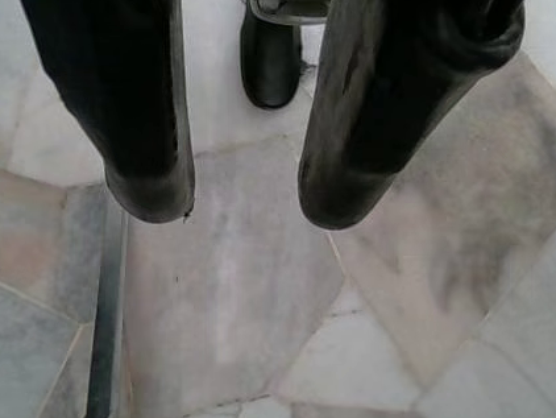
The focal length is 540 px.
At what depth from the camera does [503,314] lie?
2.274 ft

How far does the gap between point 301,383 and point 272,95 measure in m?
0.355

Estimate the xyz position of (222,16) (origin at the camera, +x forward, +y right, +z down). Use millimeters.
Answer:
(652, -68, -232)

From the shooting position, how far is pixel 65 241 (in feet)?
2.072

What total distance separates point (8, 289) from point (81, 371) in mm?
133

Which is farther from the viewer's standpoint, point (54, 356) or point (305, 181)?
point (54, 356)

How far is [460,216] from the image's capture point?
0.684 meters

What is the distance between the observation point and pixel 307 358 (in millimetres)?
668

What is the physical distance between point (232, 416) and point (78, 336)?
0.709 feet

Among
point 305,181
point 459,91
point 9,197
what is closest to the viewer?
point 459,91

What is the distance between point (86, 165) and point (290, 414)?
401mm

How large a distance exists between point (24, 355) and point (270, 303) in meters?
0.310

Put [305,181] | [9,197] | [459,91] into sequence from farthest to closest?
1. [9,197]
2. [305,181]
3. [459,91]

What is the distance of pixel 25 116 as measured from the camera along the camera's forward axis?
0.628 metres

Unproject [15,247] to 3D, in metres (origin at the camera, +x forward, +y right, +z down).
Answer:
(0.624, -0.320, 0.046)

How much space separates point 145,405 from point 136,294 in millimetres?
140

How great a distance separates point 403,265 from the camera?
0.680 metres

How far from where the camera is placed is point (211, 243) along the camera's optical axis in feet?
2.150

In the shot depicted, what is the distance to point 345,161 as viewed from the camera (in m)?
0.077

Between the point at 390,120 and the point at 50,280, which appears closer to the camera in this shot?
the point at 390,120

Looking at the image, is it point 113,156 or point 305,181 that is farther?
point 305,181

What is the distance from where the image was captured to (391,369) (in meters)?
0.679

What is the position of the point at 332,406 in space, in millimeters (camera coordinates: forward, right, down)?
(670, 69, 250)
